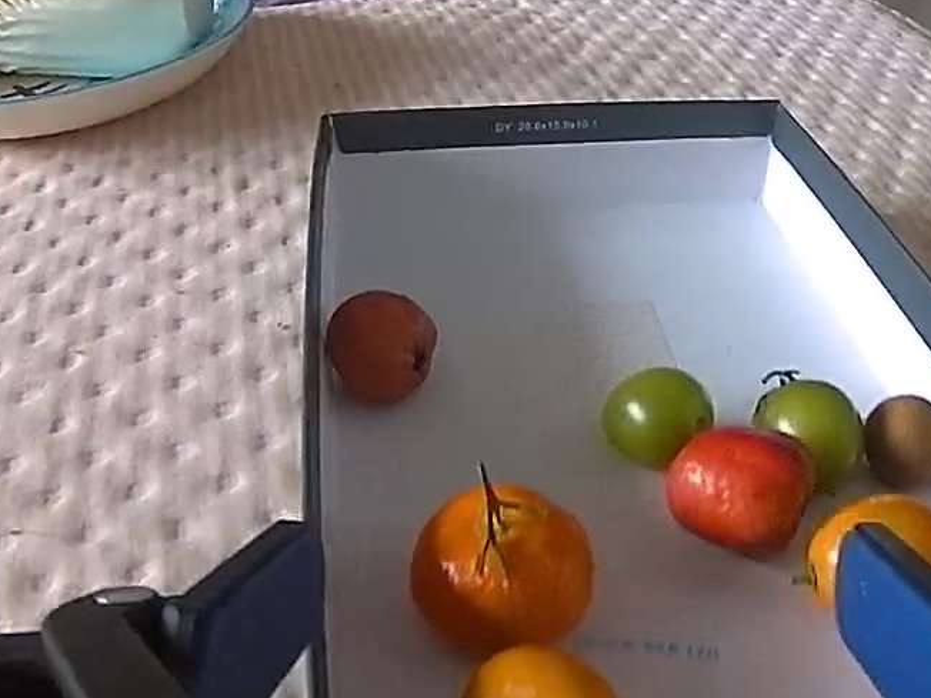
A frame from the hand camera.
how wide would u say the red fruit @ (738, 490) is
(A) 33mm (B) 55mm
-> A
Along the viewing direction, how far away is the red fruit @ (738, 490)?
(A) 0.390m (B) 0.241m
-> B
